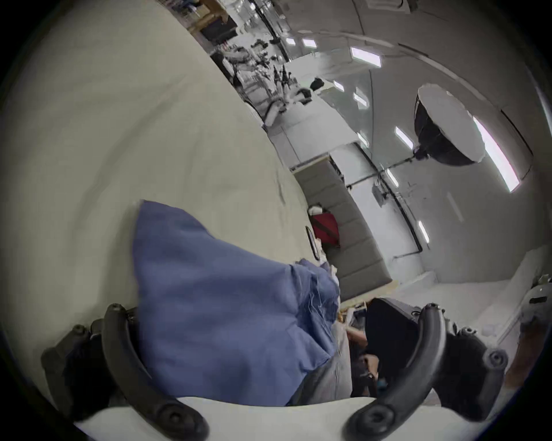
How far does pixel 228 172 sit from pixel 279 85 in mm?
2520

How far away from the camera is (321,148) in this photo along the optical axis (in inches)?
108.05

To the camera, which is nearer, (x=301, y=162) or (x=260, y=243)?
(x=260, y=243)

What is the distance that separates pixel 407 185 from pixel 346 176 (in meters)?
2.82

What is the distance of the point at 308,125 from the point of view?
2938 millimetres

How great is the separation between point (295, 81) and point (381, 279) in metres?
5.91

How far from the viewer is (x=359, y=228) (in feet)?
3.26

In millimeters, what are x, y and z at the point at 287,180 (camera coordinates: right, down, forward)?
(60, -215, 852)

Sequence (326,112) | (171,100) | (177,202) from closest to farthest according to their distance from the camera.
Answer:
(177,202)
(171,100)
(326,112)

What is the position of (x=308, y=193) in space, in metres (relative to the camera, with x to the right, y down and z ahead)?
(0.255, -0.217, 1.262)

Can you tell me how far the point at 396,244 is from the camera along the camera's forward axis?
5.62 m

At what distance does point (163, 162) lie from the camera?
10.6cm

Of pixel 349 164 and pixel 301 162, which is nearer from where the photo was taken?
pixel 301 162

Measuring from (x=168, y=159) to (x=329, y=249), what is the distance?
1038 millimetres

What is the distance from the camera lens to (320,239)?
3.064 ft

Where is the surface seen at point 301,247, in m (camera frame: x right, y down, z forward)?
(0.075, 0.078, 0.480)

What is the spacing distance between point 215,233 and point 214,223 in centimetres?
1.1

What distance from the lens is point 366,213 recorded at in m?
6.41

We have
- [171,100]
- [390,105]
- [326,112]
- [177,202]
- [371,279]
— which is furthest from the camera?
[390,105]

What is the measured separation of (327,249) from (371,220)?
6461 millimetres

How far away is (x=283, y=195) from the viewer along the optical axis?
1.794 feet

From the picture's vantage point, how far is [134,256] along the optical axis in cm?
6.3

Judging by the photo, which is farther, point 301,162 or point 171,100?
point 301,162
